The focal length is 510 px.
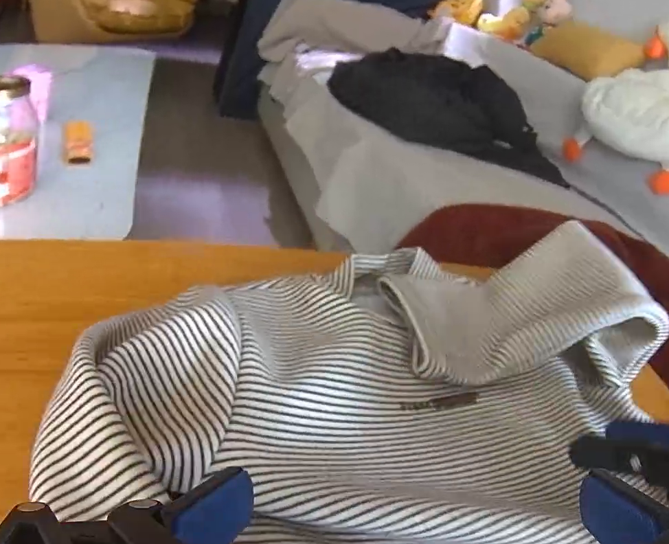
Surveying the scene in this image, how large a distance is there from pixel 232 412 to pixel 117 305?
128mm

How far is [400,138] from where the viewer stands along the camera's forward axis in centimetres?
114.5

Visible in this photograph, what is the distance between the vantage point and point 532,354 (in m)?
0.29

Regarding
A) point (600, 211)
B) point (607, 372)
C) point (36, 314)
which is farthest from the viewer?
point (600, 211)

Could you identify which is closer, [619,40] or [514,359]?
[514,359]

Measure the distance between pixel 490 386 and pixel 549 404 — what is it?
4.2 centimetres

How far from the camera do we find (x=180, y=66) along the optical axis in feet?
9.68

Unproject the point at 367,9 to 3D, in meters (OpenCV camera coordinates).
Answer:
(0.100, -1.144, 2.033)

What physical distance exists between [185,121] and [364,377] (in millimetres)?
2123

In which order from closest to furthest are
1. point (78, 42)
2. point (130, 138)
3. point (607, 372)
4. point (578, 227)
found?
point (607, 372), point (578, 227), point (130, 138), point (78, 42)

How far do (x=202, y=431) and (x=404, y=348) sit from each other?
5.51 inches

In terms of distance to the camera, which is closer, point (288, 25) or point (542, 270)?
point (542, 270)

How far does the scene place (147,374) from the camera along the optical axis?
0.20 metres

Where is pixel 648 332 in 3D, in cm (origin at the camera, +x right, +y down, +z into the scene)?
(21.2, 3.6, 30.1)

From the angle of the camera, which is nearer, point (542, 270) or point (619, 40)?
point (542, 270)

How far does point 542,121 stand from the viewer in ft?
4.72

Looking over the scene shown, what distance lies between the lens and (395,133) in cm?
115.7

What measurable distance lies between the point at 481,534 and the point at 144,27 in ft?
7.45

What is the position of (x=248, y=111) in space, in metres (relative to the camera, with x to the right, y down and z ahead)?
(-0.411, -0.751, 2.311)

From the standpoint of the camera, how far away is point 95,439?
156 millimetres

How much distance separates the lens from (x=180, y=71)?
2.88 m

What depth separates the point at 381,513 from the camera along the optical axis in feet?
0.61

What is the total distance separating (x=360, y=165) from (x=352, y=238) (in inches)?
6.17
